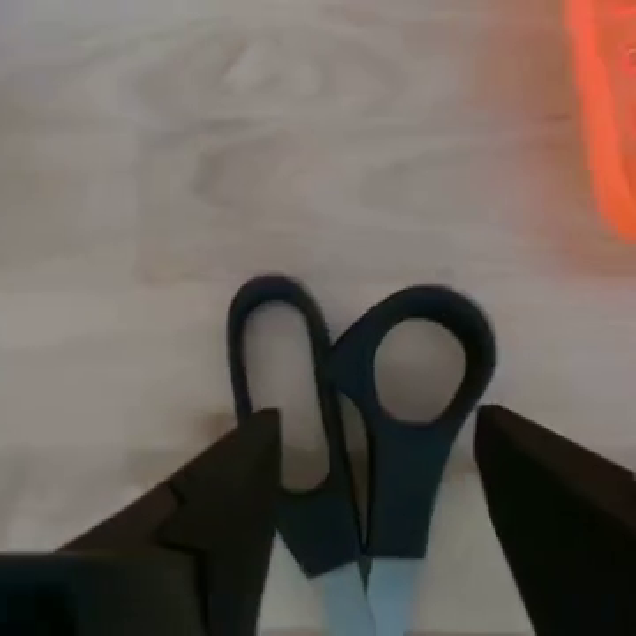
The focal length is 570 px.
The distance between the camera and the scissors near (359, 564) comes out to 167 millimeters.
